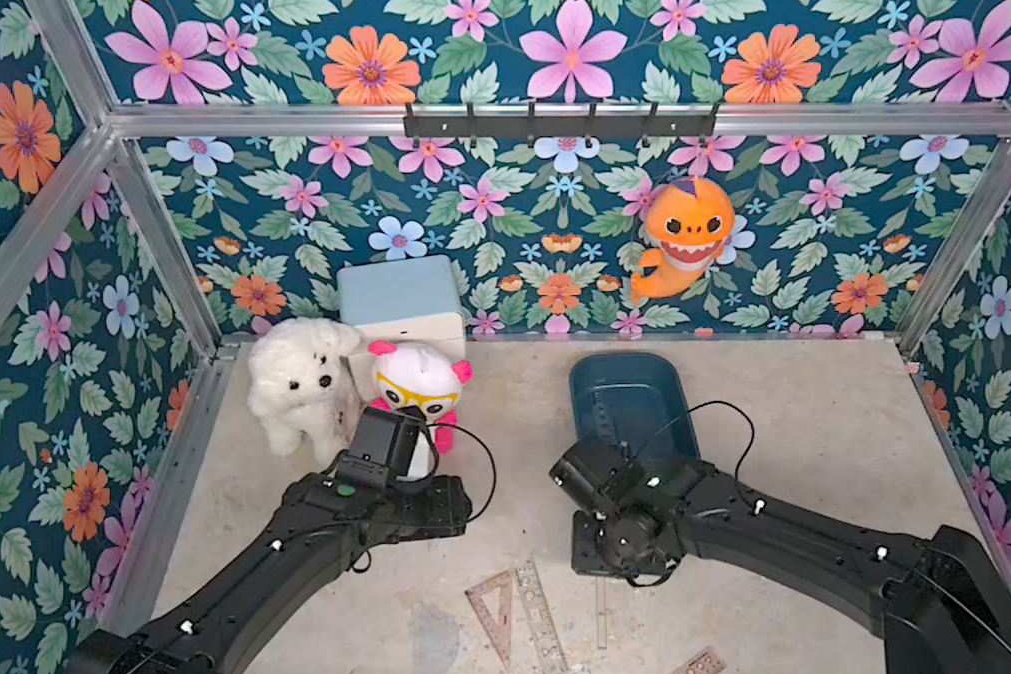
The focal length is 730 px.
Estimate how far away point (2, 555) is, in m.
0.803
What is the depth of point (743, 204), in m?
1.079
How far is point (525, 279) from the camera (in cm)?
117.6
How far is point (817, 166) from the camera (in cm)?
103.0
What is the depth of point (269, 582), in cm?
52.6
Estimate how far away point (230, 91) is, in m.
0.934
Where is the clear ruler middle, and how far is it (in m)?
(546, 646), 0.901 m
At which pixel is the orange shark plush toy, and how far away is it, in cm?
(688, 223), 98.4 cm
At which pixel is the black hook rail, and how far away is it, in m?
(642, 122), 0.934 m
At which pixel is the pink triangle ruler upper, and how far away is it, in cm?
(507, 579), 95.3 cm
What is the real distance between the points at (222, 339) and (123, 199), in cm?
30.2
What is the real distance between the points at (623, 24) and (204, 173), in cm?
60.5
